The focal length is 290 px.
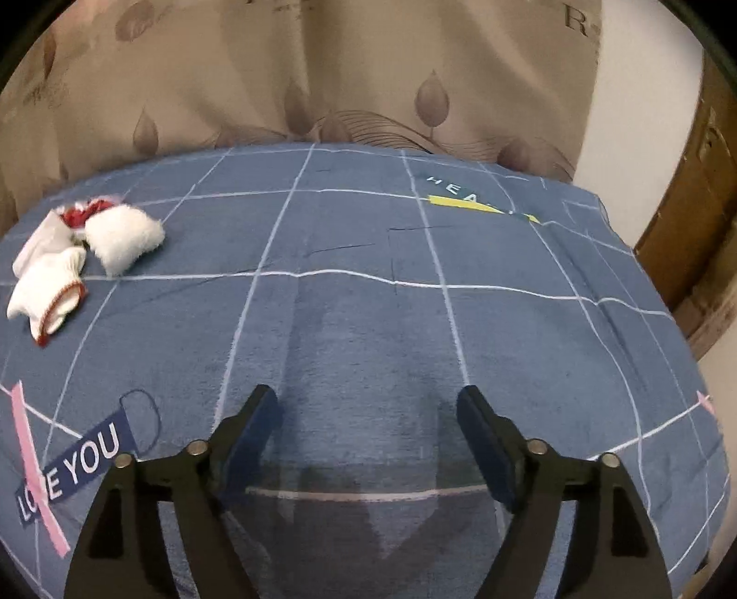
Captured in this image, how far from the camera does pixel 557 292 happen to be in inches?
7.77

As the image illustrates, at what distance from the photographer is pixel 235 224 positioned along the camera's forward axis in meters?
0.21

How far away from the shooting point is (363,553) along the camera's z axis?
0.08 meters

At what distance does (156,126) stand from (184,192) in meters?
0.22

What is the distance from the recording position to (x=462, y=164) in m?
0.37

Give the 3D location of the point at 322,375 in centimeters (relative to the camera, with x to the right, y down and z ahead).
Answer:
(-2.2, 3.6, 13.3)

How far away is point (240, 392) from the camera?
12.1 centimetres

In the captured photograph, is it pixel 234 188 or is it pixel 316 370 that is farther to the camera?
pixel 234 188

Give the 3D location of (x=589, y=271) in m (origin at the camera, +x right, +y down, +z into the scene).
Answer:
(0.229, -0.033, 0.231)

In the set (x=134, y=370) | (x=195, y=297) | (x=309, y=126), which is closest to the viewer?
(x=134, y=370)

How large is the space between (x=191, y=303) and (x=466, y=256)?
0.20 metres

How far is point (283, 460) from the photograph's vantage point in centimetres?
10.2

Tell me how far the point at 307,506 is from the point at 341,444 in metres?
0.03

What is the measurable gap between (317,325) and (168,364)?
0.290ft

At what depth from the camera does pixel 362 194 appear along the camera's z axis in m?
0.26

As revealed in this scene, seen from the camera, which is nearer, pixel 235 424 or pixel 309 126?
pixel 235 424

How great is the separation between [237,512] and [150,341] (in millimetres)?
110

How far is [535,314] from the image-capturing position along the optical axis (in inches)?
6.97

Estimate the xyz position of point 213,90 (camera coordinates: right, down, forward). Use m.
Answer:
(-0.224, -0.311, 0.287)

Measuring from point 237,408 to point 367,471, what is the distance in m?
0.07

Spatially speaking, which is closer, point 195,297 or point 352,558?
point 352,558

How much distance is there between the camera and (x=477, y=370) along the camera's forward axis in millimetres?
143

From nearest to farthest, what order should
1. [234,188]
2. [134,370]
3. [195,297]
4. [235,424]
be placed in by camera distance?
[235,424], [134,370], [195,297], [234,188]
